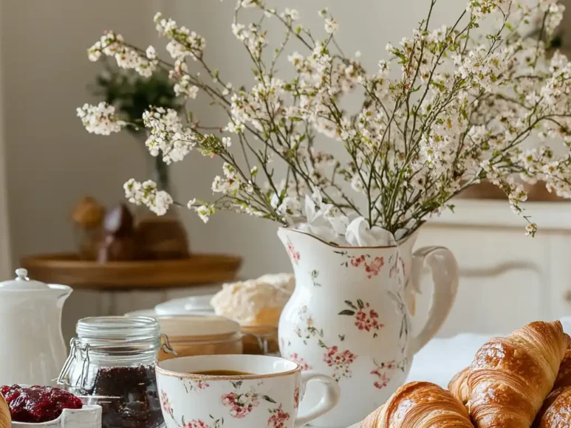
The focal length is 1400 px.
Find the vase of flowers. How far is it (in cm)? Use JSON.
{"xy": [359, 316], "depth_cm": 115.9}
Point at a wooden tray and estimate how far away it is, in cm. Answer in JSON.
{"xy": [133, 271], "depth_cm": 253.0}
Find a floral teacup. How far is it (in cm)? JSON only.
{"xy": [235, 409], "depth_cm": 96.5}
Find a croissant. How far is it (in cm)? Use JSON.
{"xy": [513, 386], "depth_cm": 101.3}
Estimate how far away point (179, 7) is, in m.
3.25
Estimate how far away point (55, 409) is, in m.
1.04
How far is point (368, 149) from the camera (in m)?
1.19
